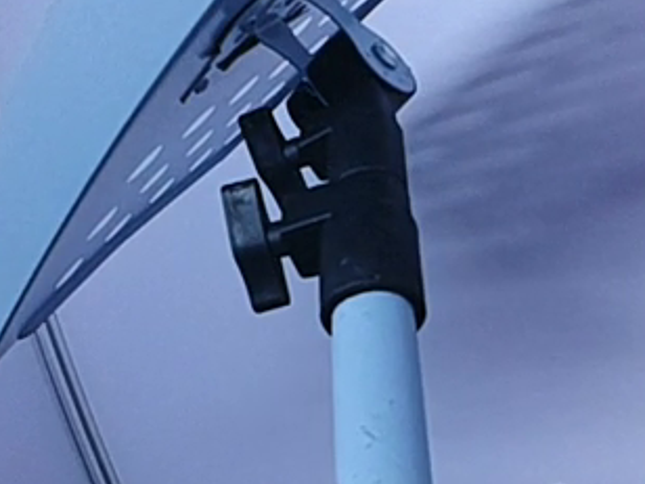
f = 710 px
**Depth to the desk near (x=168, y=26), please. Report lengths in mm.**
Maybe 169 mm.

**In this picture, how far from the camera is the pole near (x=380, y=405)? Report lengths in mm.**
It's 134 mm away.

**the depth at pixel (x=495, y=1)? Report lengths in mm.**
Somewhere near 485 mm.

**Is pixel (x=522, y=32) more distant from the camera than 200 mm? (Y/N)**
Y

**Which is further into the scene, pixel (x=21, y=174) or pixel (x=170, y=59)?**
Probably pixel (x=21, y=174).

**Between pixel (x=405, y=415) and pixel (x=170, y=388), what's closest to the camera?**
Pixel (x=405, y=415), I think.

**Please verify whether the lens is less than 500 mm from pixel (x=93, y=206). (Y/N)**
Y

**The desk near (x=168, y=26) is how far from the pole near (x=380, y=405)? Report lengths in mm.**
Around 105 mm.

